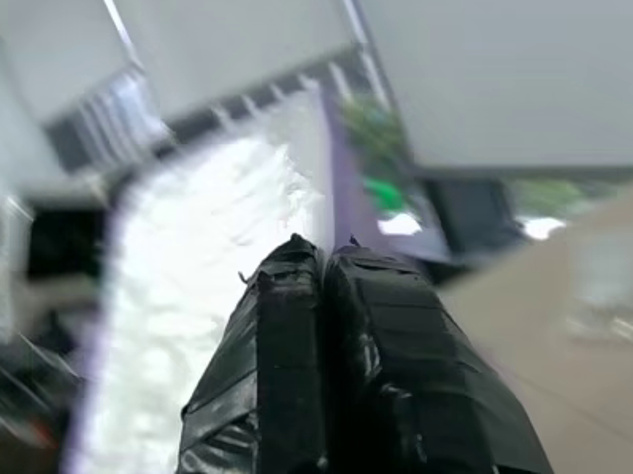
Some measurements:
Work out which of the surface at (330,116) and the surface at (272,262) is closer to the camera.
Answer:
the surface at (272,262)
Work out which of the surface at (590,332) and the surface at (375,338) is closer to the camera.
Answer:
the surface at (375,338)
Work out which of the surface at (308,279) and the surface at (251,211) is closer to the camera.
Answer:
the surface at (308,279)
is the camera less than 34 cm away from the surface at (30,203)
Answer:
yes
